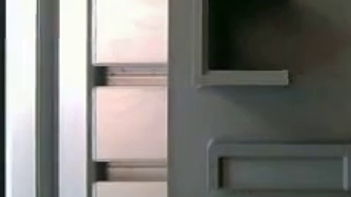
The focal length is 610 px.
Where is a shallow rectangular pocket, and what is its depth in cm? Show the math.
Position in the image: (281, 165)
Edges: (282, 142), (282, 190)
Apparent size = 190 - 142 = 48 px
Real size ≈ 1.8 cm
Distance from the camera = focal length · real size / apparent size = 610 · 1.8 / 48 = 22.9 cm
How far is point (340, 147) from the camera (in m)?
0.236
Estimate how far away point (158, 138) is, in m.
0.254
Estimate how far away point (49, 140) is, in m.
0.258
